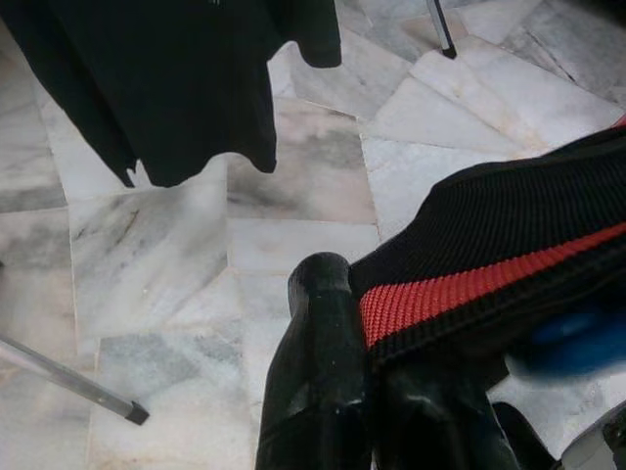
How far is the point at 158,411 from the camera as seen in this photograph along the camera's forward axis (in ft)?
2.24

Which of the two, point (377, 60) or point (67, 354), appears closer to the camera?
point (67, 354)

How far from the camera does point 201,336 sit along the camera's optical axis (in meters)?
0.74

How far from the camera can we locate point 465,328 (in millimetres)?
62

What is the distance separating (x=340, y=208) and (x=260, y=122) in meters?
0.28

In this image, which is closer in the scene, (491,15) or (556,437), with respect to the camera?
(556,437)

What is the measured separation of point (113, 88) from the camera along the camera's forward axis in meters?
0.54

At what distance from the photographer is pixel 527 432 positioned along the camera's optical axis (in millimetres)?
632

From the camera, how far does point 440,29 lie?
100.4cm

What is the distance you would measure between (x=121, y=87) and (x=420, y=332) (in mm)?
606

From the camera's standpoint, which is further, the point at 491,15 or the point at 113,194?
the point at 491,15

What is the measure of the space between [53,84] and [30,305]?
18.56 inches

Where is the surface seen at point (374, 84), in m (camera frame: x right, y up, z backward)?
(0.145, 0.391, -1.013)

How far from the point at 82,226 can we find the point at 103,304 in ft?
0.64

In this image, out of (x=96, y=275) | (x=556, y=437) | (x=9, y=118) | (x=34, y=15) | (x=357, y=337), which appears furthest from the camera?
(x=9, y=118)

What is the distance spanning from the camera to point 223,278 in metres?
0.79

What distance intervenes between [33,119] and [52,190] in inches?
9.58

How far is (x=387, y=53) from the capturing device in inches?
41.88

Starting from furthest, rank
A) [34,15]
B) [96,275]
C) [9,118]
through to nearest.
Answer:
[9,118] → [96,275] → [34,15]

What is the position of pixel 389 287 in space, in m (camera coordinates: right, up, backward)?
(0.013, -0.009, -0.073)

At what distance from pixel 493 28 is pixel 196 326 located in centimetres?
110.1

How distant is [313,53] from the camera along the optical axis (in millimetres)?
507

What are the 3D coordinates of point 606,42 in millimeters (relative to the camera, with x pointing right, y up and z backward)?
(779, 525, -1061)
